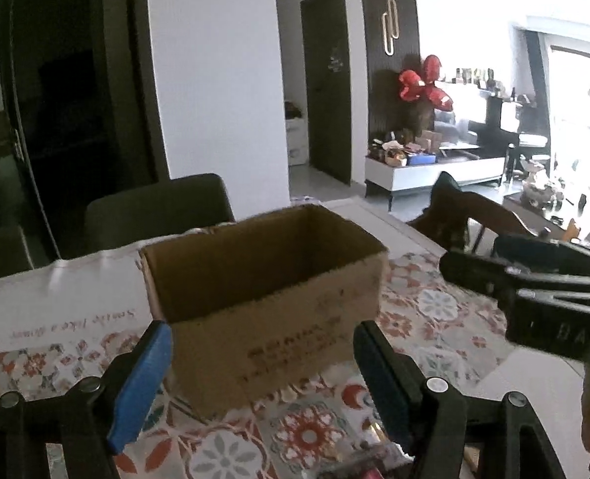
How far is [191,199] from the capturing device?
27.68 inches

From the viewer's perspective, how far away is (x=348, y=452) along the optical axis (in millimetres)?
243

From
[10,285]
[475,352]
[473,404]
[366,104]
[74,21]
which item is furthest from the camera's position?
[366,104]

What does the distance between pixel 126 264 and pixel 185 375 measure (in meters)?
0.419

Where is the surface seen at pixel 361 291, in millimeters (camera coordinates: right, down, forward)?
(68, 52, 300)

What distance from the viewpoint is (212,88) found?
122.2cm

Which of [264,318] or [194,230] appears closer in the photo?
[264,318]

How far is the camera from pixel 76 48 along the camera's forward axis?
3.216 ft

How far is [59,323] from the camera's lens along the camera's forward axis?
0.394 m

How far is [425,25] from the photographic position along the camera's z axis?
88.49 inches

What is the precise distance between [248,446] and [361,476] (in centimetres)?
11.9

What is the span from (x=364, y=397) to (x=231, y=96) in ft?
4.383

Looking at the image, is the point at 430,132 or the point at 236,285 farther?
the point at 430,132

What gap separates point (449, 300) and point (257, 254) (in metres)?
0.319

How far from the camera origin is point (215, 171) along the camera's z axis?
1.405 m

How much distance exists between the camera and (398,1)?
2026 mm

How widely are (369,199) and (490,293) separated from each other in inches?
105.27

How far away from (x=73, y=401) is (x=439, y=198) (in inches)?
33.77

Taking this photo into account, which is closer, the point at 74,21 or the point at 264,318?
the point at 264,318

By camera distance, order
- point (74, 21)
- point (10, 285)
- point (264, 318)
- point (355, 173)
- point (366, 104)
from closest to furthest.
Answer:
point (264, 318) < point (10, 285) < point (74, 21) < point (366, 104) < point (355, 173)

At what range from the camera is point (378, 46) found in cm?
219.4

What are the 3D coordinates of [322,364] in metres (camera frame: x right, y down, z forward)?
(0.034, 0.146, 0.334)

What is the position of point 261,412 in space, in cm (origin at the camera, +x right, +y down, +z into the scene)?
(-3.3, 19.0, 29.5)
